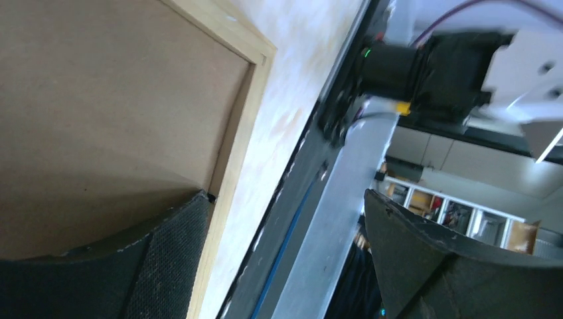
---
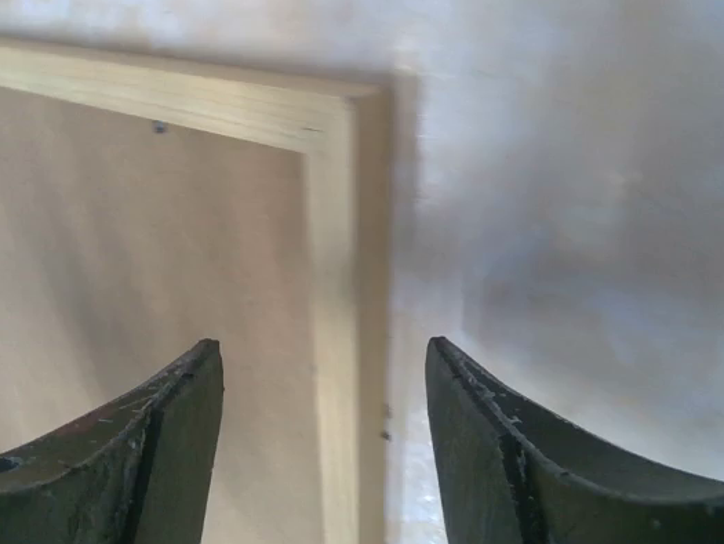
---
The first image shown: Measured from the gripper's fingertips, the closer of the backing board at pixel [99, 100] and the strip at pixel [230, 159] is the strip.
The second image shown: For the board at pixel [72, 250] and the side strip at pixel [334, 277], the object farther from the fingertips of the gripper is the board.
